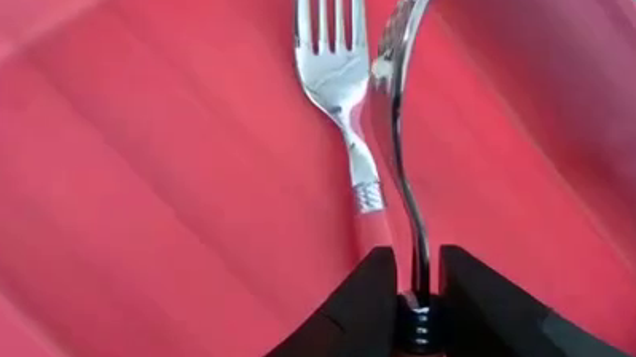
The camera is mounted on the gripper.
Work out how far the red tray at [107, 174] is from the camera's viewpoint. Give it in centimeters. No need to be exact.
Along the camera's viewing axis, the red tray at [107, 174] is 16 centimeters out.

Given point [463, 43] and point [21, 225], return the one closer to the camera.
Comparing how far point [463, 43] and point [21, 225] are from the camera, the nearer is point [21, 225].

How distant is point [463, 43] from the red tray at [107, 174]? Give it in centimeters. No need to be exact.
A straight line from the red tray at [107, 174] to point [463, 43] would be 13 centimeters long.

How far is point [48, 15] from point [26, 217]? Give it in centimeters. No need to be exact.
The real-world distance between point [48, 15] and point [26, 217] is approximately 6 centimeters.

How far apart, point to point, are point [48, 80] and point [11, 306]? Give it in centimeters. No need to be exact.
The straight-line distance between point [48, 80] and point [11, 306] is 6 centimeters.

